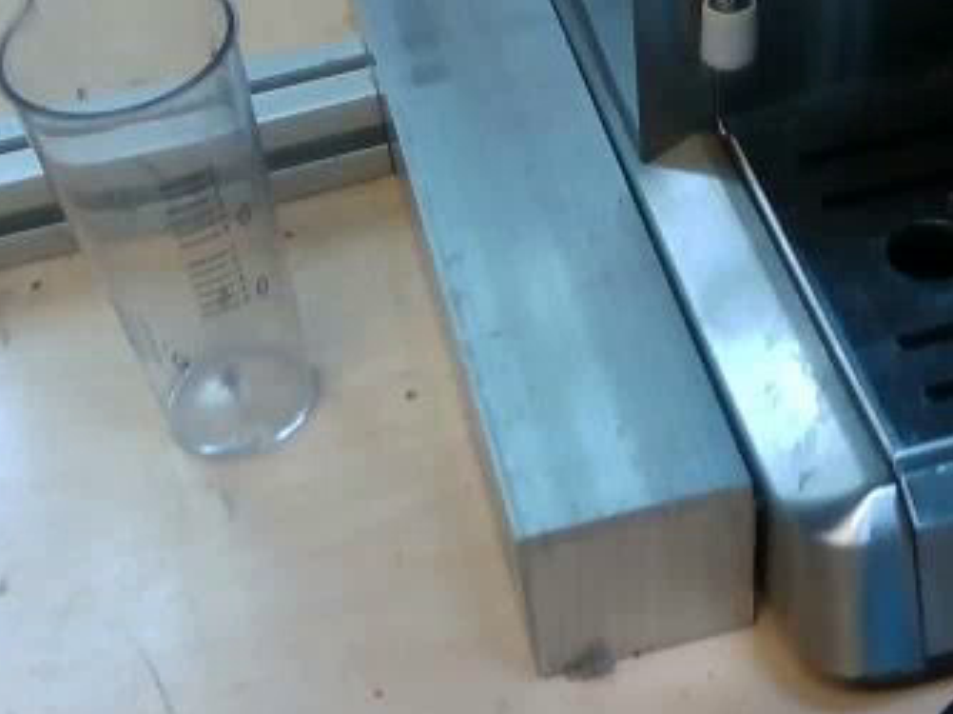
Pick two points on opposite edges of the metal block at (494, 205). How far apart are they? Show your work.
Physical size ~ 5.2 cm
Edge pixels: (418, 227), (621, 170)
Apparent size = sqrt((621 - 418)**2 + (227 - 170)**2) = 211 px
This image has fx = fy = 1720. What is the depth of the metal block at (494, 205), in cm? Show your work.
Depth = focal length * physical size / apparent size = 1720 * 5.2 / 211 = 42.4 cm
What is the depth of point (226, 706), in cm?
39.9
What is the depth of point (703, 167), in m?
0.415
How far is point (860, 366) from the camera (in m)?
0.365
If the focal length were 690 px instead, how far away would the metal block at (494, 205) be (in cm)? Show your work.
Depth = focal length * physical size / apparent size = 690 * 5.2 / 211 = 17.0 cm
